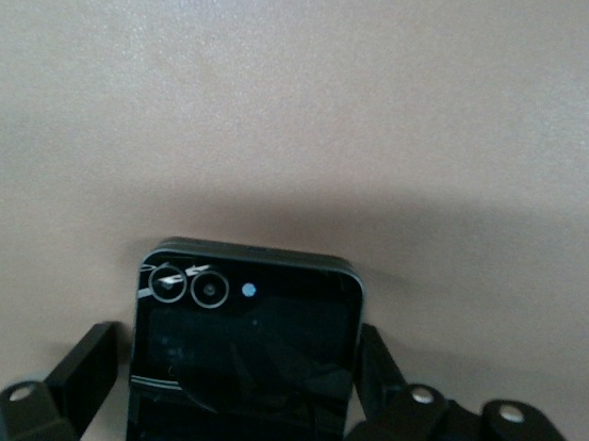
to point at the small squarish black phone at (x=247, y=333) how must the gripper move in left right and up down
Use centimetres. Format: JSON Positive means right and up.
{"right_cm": 0.5, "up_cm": 1.7}
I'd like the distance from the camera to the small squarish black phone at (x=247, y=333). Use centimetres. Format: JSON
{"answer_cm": 13.1}
